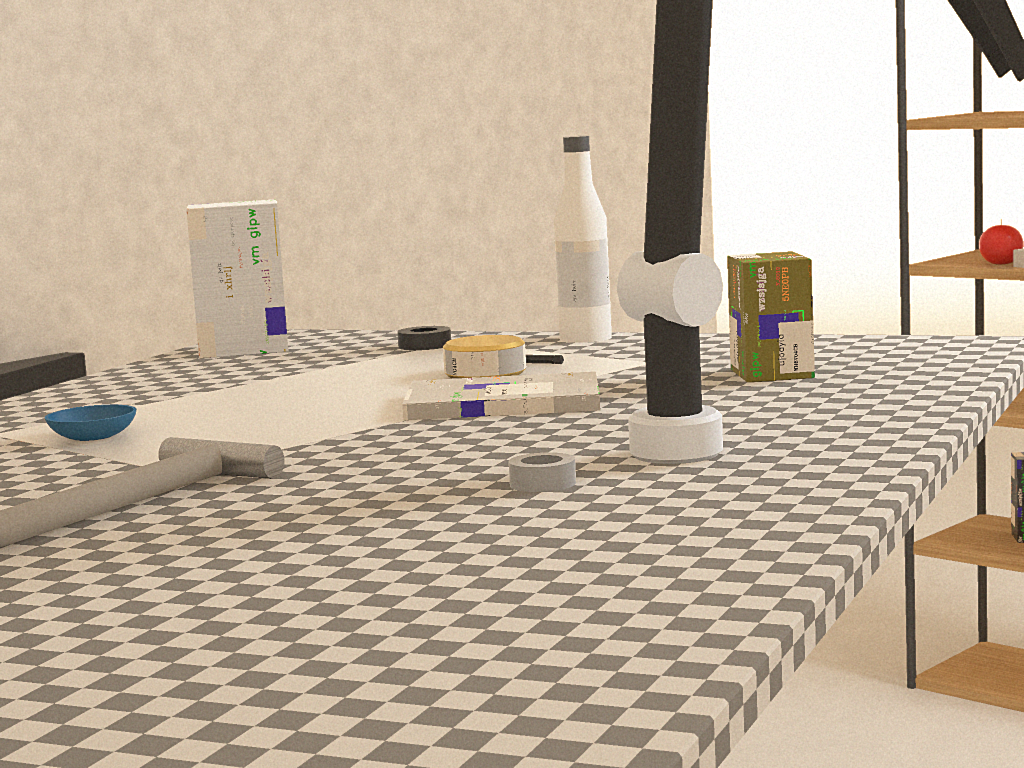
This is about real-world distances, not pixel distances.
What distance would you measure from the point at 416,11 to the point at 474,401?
4.430 metres

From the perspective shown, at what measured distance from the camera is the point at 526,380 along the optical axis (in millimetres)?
1741

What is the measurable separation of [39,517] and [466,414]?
1.557 feet

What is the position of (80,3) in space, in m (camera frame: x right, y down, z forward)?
(-1.189, -1.048, 4.994)

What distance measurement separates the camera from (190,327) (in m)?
5.351

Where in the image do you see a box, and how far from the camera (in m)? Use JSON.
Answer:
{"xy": [237, 278], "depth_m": 2.087}

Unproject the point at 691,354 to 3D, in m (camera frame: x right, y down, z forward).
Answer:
(0.141, -0.023, 1.423)

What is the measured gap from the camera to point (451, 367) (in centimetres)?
185.6

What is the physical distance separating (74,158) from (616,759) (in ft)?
14.597

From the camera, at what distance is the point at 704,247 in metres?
7.101

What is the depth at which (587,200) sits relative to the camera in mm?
2041

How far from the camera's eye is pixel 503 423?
63.73 inches

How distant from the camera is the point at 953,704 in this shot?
3105 mm

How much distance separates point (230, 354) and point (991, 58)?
91.2 cm

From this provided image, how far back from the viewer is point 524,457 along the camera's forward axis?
1385 mm

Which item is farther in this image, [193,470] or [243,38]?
[243,38]

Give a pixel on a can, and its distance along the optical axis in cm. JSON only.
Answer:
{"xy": [484, 356], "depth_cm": 183.6}

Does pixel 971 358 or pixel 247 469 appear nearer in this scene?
pixel 247 469

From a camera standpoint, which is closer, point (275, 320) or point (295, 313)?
point (275, 320)
